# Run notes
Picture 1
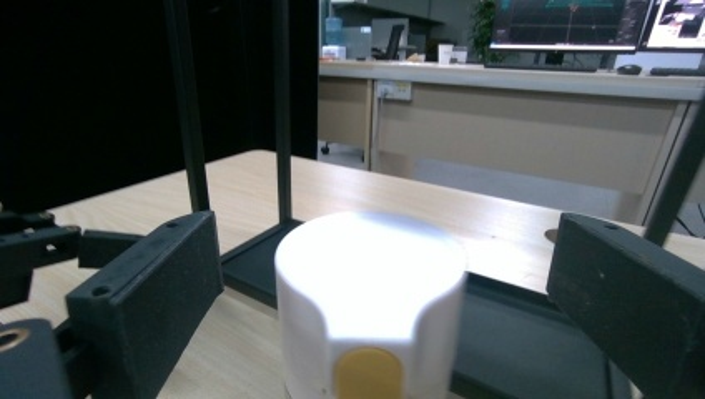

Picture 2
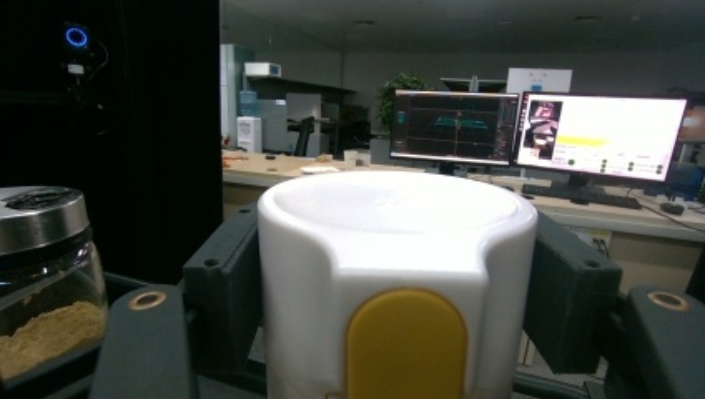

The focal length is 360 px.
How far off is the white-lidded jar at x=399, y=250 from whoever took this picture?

61 mm

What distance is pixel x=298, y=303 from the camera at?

68 mm

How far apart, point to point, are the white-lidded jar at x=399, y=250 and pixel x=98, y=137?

1477 mm

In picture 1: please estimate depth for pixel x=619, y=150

1055 mm

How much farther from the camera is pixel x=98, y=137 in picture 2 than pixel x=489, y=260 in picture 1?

967 mm

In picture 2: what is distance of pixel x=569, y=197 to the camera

1409 mm

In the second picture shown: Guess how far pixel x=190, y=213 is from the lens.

1289 mm

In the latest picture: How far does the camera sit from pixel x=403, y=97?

1777 mm

